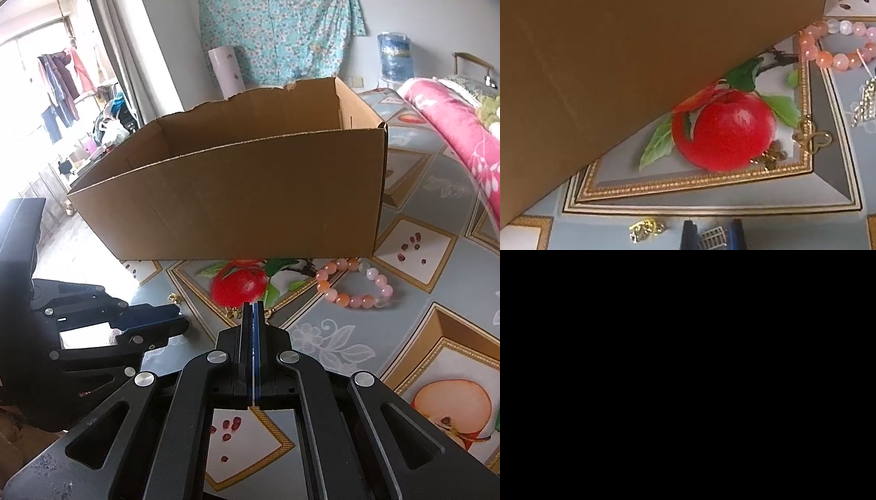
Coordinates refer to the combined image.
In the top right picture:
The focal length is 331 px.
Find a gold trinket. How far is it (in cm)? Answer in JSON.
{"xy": [645, 230], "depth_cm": 12.9}
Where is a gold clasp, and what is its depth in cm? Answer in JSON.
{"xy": [812, 139], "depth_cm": 14.8}
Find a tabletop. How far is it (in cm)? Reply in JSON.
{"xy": [814, 238], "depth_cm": 12.2}
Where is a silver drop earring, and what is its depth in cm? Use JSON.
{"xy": [866, 104], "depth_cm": 15.6}
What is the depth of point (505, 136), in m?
0.104
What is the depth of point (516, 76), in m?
0.092
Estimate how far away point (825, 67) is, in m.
0.171
